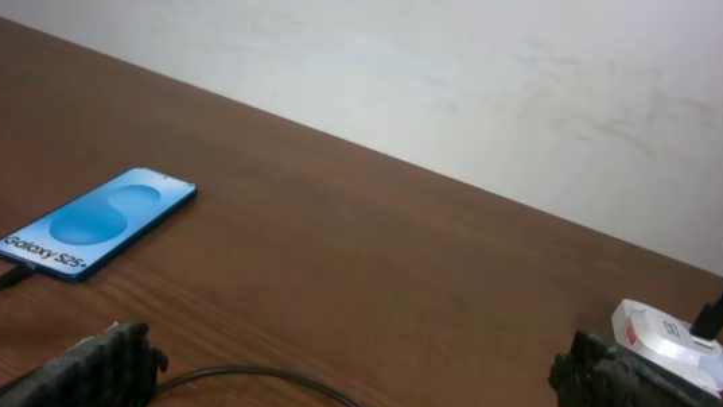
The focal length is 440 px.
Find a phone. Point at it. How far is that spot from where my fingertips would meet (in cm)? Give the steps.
Where the fingertips would meet: pixel (361, 347), depth ≈ 9.5 cm
Phone: pixel (72, 241), depth ≈ 33.8 cm
Forward = object depth − fingertip depth = 33.8 − 9.5 = 24.3 cm
Right of the fingertips ≈ -22.6 cm
Down from the fingertips ≈ 0.8 cm
Straight-line distance = √(forward² + right² + down²) = √(24.3² + (-22.6)² + 0.8²) = 33.2 cm
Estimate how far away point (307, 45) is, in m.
0.632
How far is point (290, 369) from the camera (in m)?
0.293
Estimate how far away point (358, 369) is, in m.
0.305
